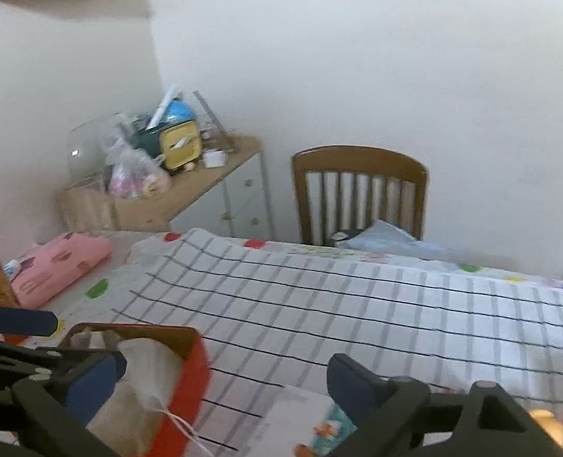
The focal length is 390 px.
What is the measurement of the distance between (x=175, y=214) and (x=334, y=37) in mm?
740

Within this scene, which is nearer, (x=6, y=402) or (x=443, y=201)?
(x=6, y=402)

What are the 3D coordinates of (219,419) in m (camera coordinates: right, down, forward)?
(-0.061, 0.201, 0.369)

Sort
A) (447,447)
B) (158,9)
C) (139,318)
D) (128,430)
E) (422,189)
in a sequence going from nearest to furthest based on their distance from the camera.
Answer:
(447,447), (128,430), (139,318), (422,189), (158,9)

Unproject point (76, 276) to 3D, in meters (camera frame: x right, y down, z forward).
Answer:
(-0.387, 0.087, 0.657)

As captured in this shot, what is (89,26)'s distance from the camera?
962mm

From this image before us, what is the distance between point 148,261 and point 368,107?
83.7 cm

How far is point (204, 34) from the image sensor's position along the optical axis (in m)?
1.205

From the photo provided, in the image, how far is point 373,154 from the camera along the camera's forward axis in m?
1.122

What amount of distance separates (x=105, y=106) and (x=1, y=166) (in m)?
0.416

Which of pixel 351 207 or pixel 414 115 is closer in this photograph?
pixel 414 115

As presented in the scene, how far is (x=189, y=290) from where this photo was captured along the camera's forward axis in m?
0.599

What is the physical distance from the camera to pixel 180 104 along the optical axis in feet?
4.142

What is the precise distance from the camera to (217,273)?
2.085ft

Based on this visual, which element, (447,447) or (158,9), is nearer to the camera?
(447,447)

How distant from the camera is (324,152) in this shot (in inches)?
46.98

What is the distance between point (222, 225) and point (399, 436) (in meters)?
1.032

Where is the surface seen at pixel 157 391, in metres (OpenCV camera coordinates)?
(-0.117, 0.156, 0.333)

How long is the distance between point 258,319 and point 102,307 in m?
0.267

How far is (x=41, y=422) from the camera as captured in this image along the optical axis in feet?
0.188

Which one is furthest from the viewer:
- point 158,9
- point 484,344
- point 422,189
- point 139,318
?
point 158,9

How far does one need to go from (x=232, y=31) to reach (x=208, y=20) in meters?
0.097

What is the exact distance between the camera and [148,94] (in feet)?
4.132
